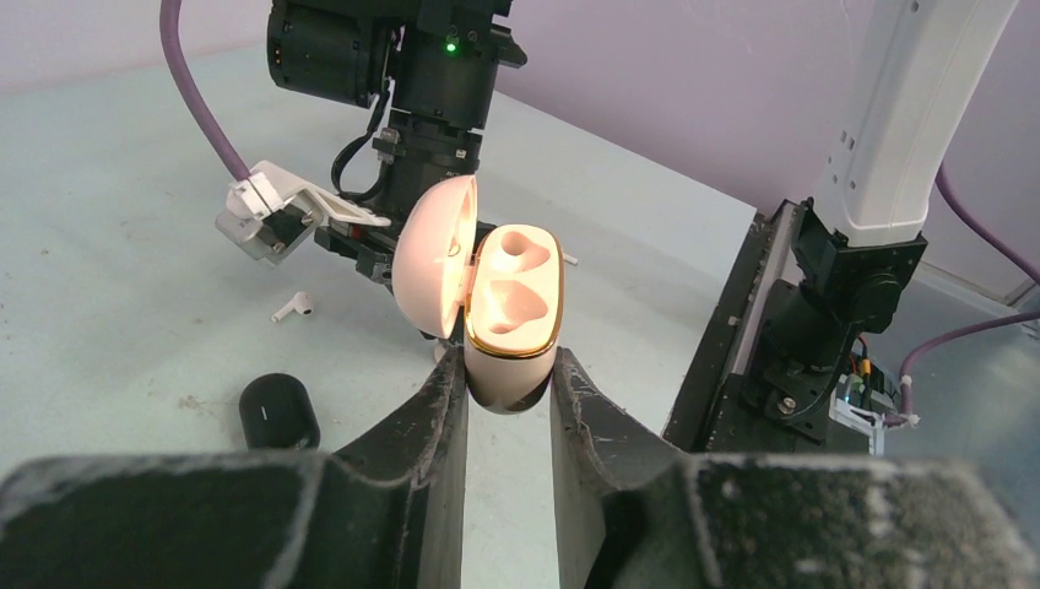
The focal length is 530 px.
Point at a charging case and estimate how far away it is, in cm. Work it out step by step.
Position in the image: (503, 282)
Edge pixels: (418, 203), (552, 363)
Apparent size = √((552 - 418)² + (363 - 203)²) = 209 px
Real size ≈ 4.8 cm
Distance from the camera = focal length · real size / apparent size = 530 · 4.8 / 209 = 12.2 cm
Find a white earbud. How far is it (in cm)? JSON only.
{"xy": [301, 306], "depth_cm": 39.5}
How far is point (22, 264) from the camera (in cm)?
37.8
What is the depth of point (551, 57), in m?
0.763
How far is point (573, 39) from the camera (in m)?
0.736
